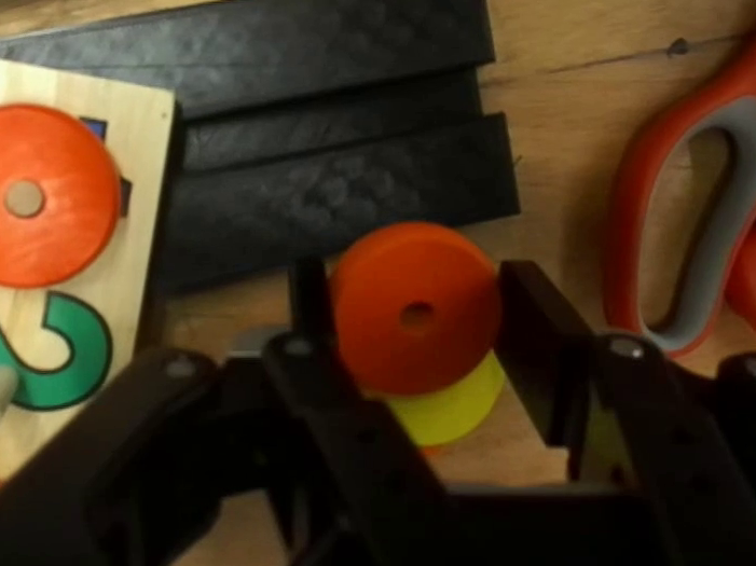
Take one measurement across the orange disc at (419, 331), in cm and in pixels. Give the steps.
True span ~ 3.5 cm
Endpoints: (406, 224), (427, 392)
Apparent span = sqrt((427 - 406)**2 + (392 - 224)**2) = 169 px
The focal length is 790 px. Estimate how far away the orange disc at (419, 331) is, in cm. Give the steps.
Distance = focal length * true span / apparent span = 790 * 3.5 / 169 = 16.4 cm
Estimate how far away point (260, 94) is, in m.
0.183
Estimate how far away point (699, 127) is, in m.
0.204
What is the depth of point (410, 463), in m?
0.092
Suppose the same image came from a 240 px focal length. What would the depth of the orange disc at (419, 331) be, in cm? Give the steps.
Distance = focal length * true span / apparent span = 240 * 3.5 / 169 = 5.0 cm
